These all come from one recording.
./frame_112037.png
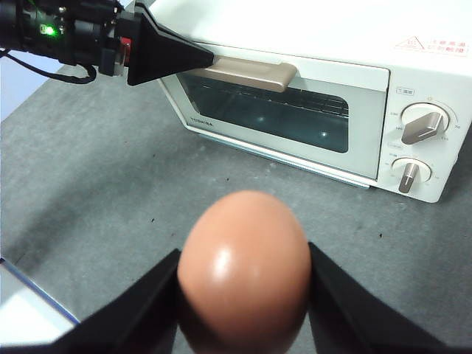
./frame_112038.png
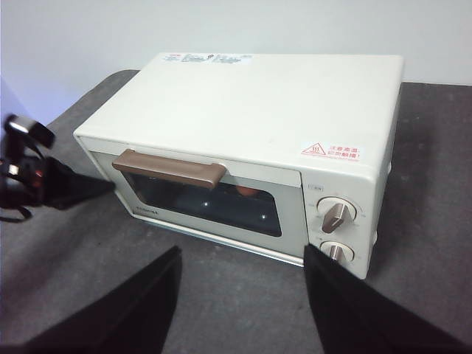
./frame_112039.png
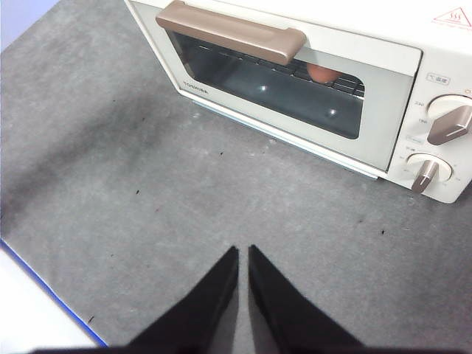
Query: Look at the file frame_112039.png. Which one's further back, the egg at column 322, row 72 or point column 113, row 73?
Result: point column 113, row 73
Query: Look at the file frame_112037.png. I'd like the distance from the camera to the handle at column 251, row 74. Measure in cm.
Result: 31.4 centimetres
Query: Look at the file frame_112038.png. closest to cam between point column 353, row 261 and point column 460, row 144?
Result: point column 353, row 261
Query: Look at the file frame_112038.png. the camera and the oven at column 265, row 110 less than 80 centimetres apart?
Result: yes
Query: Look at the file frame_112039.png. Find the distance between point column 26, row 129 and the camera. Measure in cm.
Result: 55.4 centimetres
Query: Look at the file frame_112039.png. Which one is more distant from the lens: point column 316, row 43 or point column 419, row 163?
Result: point column 419, row 163
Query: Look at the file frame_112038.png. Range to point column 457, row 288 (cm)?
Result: 39.3 centimetres
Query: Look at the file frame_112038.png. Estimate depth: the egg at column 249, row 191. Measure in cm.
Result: 37.0 centimetres
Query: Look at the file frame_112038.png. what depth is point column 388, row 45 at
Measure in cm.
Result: 65.2 centimetres
